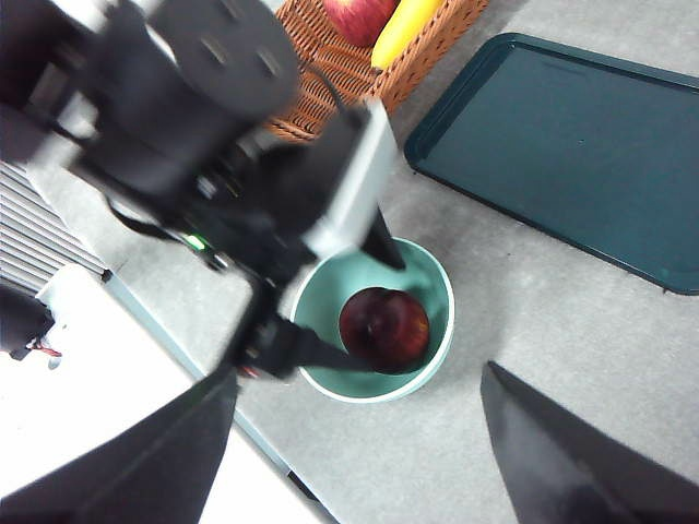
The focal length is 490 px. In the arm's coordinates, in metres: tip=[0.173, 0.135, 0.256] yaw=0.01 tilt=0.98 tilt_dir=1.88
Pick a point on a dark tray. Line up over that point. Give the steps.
Dark tray: at (576, 141)
Where the gripper would land: (506, 490)
Gap right in the image ≈ 0.092 m
Gap up in the image ≈ 0.247 m
Image right, in the arm's axes = (cos(yaw), sin(yaw)) = (cos(0.01), sin(0.01)) = (1.000, 0.010)
Image up, in the arm's axes = (-sin(yaw), cos(yaw)) = (-0.010, 1.000)
Move = gap right · image right + gap up · image up = 0.092 · (1.000, 0.010) + 0.247 · (-0.010, 1.000) = (0.090, 0.248) m
Goal = tip + move = (0.173, 0.135) + (0.090, 0.248) = (0.263, 0.383) m
Length of the move = √(0.090² + 0.248²) = 0.264 m
Lined up already (within 0.02 m)? 0.264 ≥ 0.02, so no
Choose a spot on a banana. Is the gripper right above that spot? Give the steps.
Banana: at (404, 32)
Where the gripper would land: (506, 490)
Gap right in the image ≈ -0.024 m
Gap up in the image ≈ 0.373 m
Image right, in the arm's axes = (cos(yaw), sin(yaw)) = (cos(0.01), sin(0.01)) = (1.000, 0.010)
Image up, in the arm's axes = (-sin(yaw), cos(yaw)) = (-0.010, 1.000)
Move = gap right · image right + gap up · image up = -0.024 · (1.000, 0.010) + 0.373 · (-0.010, 1.000) = (-0.028, 0.373) m
Goal = tip + move = (0.173, 0.135) + (-0.028, 0.373) = (0.145, 0.508) m
Length of the move = √((-0.028)² + 0.373²) = 0.374 m
Lined up (within 0.02 m)? 0.374 ≥ 0.02, so no
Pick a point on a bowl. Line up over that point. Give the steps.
Bowl: at (343, 273)
Where the gripper would land: (506, 490)
Gap right in the image ≈ -0.091 m
Gap up in the image ≈ 0.147 m
Image right, in the arm's axes = (cos(yaw), sin(yaw)) = (cos(0.01), sin(0.01)) = (1.000, 0.010)
Image up, in the arm's axes = (-sin(yaw), cos(yaw)) = (-0.010, 1.000)
Move = gap right · image right + gap up · image up = -0.091 · (1.000, 0.010) + 0.147 · (-0.010, 1.000) = (-0.092, 0.146) m
Goal = tip + move = (0.173, 0.135) + (-0.092, 0.146) = (0.081, 0.281) m
Length of the move = √((-0.092)² + 0.146²) = 0.173 m
Lined up already (within 0.02 m)? 0.173 ≥ 0.02, so no
